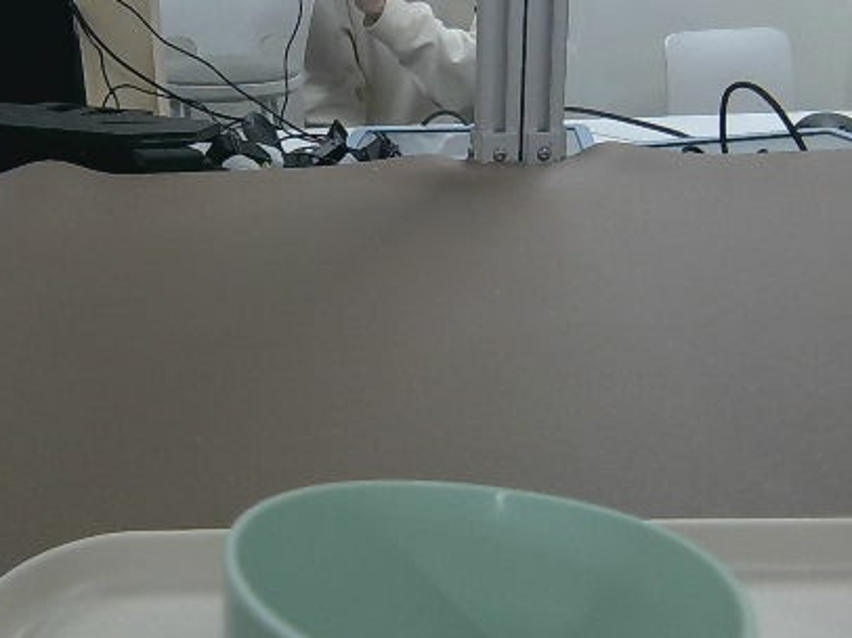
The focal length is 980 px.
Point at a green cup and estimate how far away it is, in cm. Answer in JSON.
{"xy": [408, 618], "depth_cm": 17.6}
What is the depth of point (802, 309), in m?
0.452
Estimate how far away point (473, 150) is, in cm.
73.1
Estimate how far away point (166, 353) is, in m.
0.418
